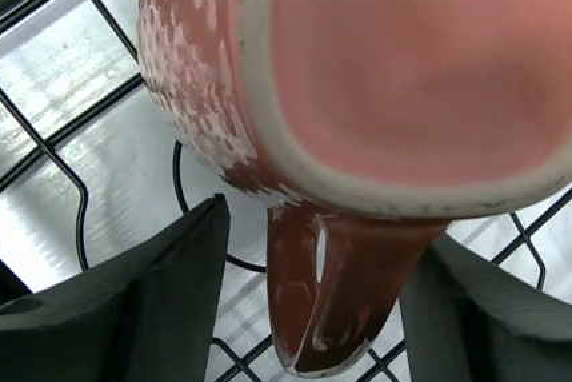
Question: If an object at the centre and the mug at (387, 10) were listed from left to right, would the mug at (387, 10) be listed before or after the centre object?
Answer: After.

Question: Does `assert z(the brown handle at (327, 317)) <= z(the mug at (387, 10))` pass, with z the distance along the camera's optical axis?
Answer: No.

Question: Would the brown handle at (327, 317) need a longer hook than the mug at (387, 10) to pull it in to the camera?
Answer: Yes.

Question: In a left-to-right scan of the image, is the mug at (387, 10) met before or after the midpoint?
Answer: After.

